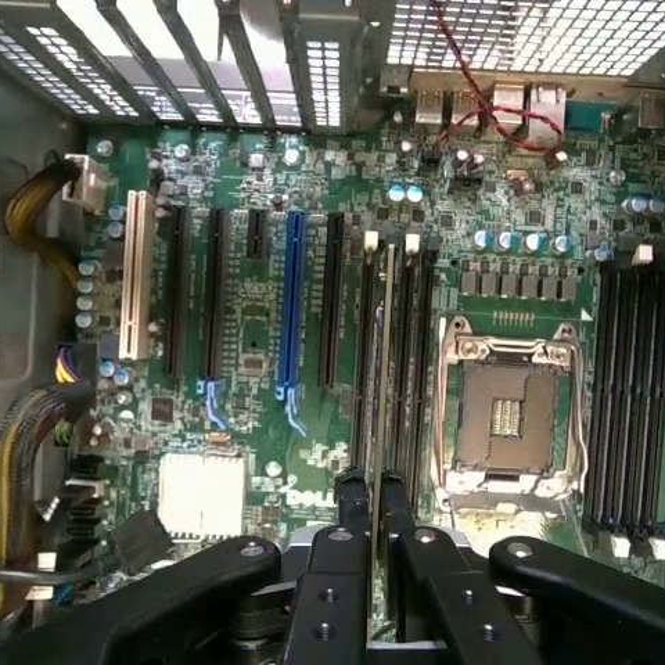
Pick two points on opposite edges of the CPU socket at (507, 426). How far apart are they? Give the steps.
Real size: about 8.1 cm
Edges: (505, 493), (511, 338)
Apparent size = sqrt((511 - 505)^2 + (493 - 338)^2) = 155 px
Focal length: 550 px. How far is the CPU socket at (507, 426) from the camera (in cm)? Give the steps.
Depth = focal length * real size / apparent size = 550 * 8.1 / 155 = 28.7 cm
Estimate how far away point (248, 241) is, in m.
0.278
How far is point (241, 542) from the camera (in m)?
0.105
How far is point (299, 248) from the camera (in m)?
0.277
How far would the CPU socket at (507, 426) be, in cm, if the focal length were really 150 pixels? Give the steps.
Depth = focal length * real size / apparent size = 150 * 8.1 / 155 = 7.8 cm
